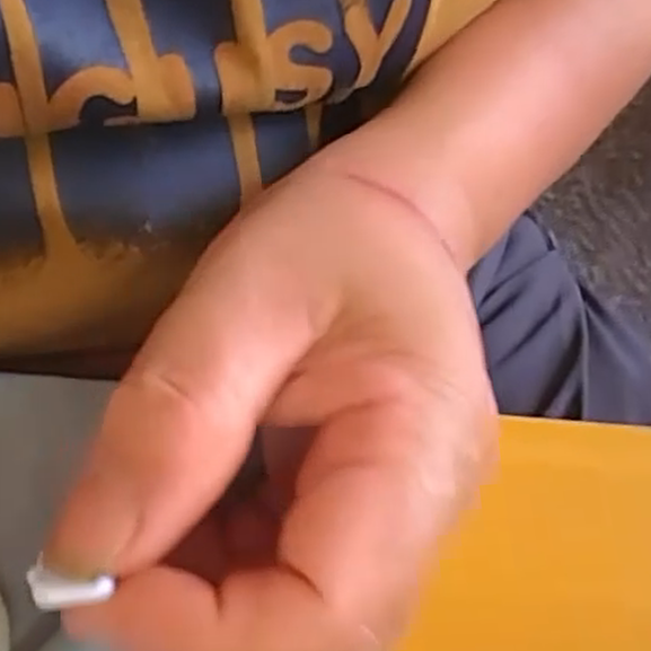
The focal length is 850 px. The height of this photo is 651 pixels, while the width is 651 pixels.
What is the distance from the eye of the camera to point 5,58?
0.568ft

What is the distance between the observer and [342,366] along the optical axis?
0.468ft

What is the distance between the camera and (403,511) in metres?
0.127

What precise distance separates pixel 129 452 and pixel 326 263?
4.7 cm

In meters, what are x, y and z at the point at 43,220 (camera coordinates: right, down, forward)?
(-0.072, -0.027, 0.210)

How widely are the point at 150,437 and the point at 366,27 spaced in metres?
0.128

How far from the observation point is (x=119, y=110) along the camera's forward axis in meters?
0.191

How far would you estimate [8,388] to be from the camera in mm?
218

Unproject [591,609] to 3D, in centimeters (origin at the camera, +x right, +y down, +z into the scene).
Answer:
(6.9, 7.4, 23.2)

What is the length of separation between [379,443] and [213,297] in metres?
0.038

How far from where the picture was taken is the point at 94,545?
12.6cm

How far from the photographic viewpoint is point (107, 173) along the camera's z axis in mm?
213

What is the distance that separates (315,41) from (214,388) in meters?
0.109

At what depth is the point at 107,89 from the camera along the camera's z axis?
0.187m

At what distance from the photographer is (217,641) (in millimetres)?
118

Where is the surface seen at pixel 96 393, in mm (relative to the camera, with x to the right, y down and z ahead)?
(-58, 17, 212)

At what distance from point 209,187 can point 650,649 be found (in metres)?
0.160
